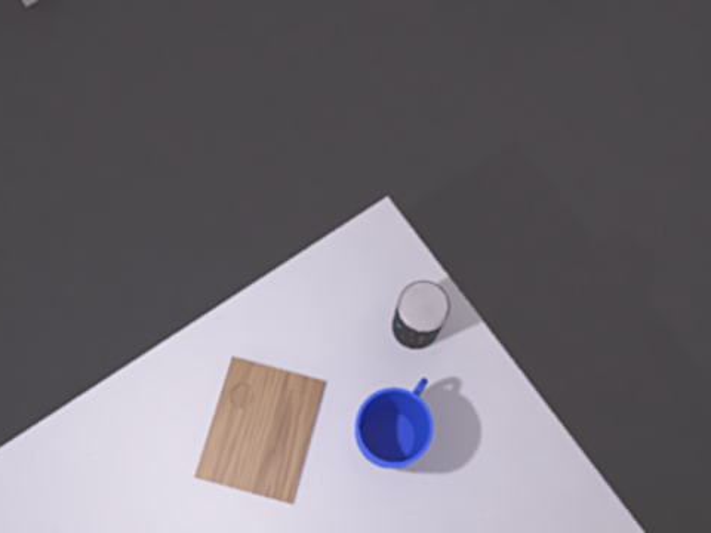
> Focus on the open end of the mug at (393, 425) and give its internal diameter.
3 inches
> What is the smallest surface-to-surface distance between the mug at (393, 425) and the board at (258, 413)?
2 inches
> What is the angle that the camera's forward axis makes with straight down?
18°
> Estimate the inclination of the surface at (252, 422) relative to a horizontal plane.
0°
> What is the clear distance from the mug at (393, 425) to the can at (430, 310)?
2 inches
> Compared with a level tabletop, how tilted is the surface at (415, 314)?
1°
